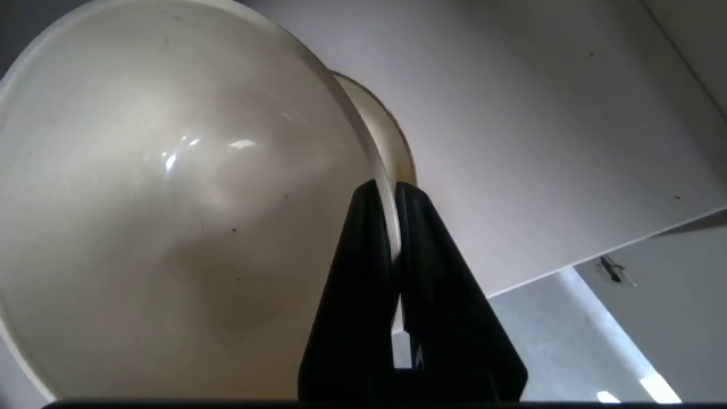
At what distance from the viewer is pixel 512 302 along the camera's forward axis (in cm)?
56.2

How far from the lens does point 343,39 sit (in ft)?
0.718

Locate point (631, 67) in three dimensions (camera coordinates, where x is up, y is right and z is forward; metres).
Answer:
(0.066, 0.131, 0.179)

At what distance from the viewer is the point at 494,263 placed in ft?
0.621

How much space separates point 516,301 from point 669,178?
0.429 meters

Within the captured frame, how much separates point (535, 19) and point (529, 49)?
15 mm

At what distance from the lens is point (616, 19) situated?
0.180 m

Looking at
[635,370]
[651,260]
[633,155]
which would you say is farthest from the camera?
[635,370]

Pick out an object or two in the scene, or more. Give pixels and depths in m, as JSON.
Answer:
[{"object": "cream bowl", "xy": [170, 205], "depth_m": 0.179}, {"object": "pale shelf", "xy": [534, 125], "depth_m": 0.190}]

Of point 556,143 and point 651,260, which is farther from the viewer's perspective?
point 651,260

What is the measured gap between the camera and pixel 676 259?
24.4cm

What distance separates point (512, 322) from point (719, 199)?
17.07 inches

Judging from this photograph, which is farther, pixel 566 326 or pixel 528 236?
pixel 566 326

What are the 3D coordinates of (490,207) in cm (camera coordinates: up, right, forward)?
(-0.2, 6.7, 19.2)

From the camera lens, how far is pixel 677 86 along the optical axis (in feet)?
0.573

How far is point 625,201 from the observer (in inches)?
7.03

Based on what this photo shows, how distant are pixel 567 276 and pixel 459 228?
17.70 inches

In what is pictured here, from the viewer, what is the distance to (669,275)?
264 mm
